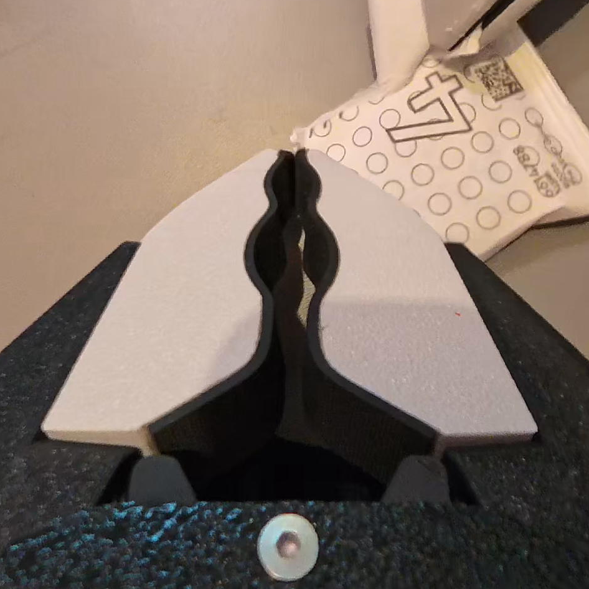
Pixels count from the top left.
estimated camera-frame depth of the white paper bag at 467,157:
12.7 centimetres
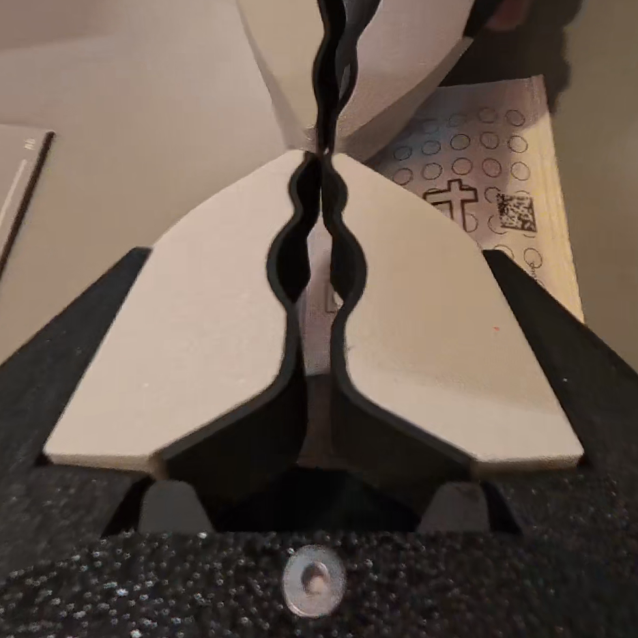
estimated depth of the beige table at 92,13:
18.5 centimetres
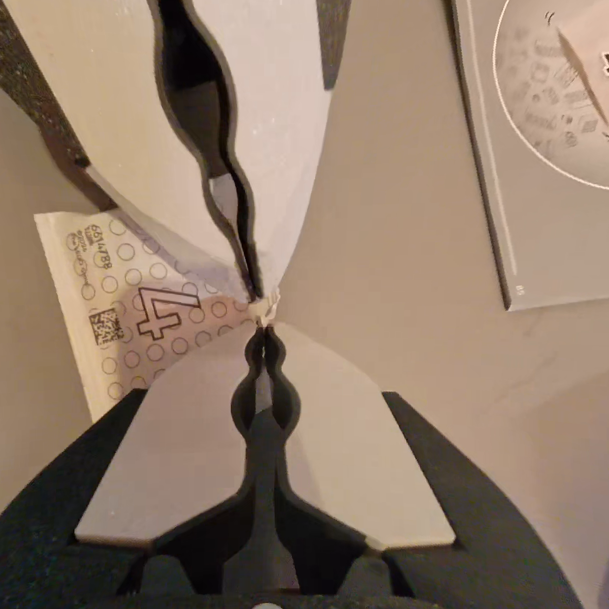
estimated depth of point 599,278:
17.3 centimetres
